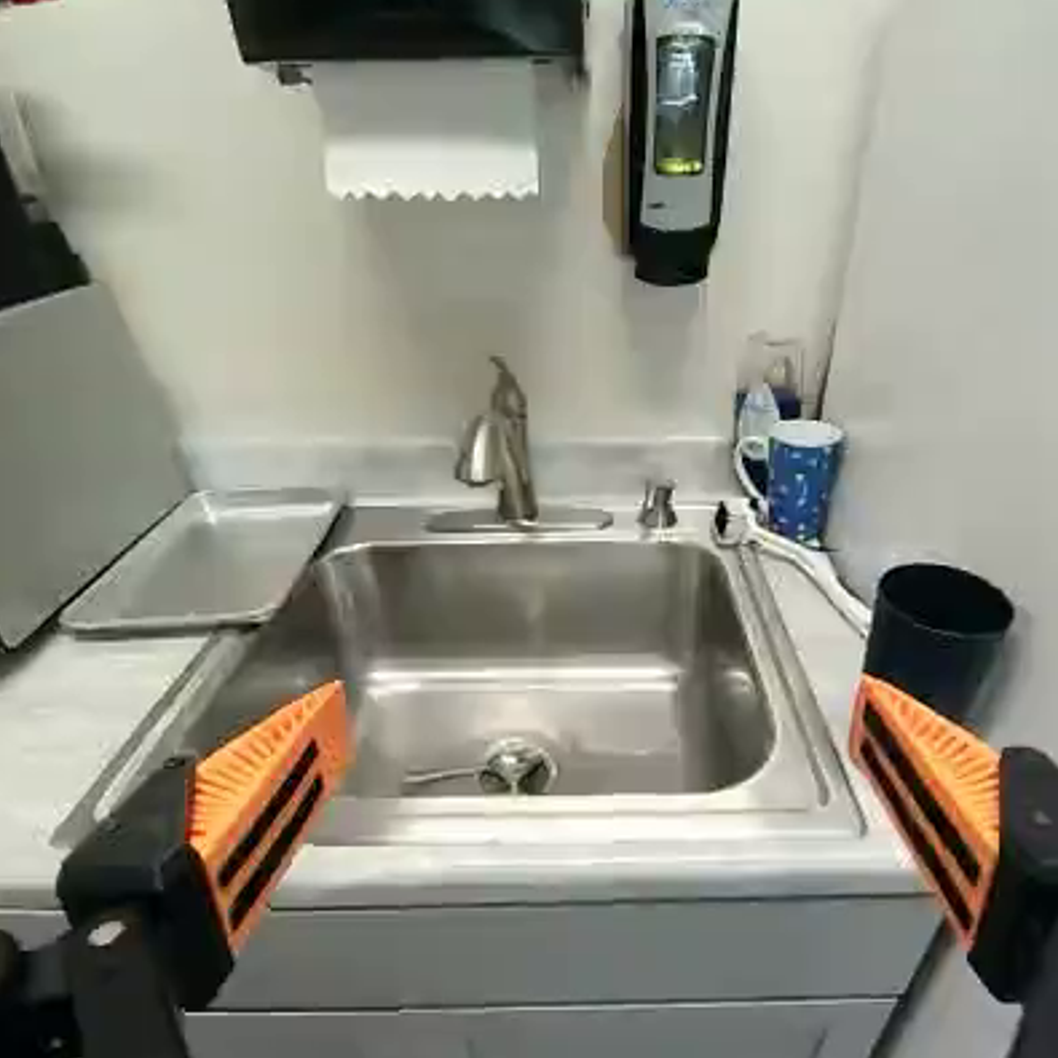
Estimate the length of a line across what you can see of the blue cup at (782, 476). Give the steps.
Physical size ≈ 13.5 cm
Endpoints: (771, 527), (795, 420)
Size in pixels = √((795 − 771)² + (527 − 420)²) = 110 px
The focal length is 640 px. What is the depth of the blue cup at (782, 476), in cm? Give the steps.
Depth = focal length × physical size ÷ size in pixels = 640 × 13.5 ÷ 110 = 78.5 cm
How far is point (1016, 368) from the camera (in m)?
0.445
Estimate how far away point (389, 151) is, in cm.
57.5
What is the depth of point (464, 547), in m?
0.843
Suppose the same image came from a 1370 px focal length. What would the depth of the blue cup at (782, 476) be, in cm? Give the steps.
Depth = focal length × physical size ÷ size in pixels = 1370 × 13.5 ÷ 110 = 168.1 cm
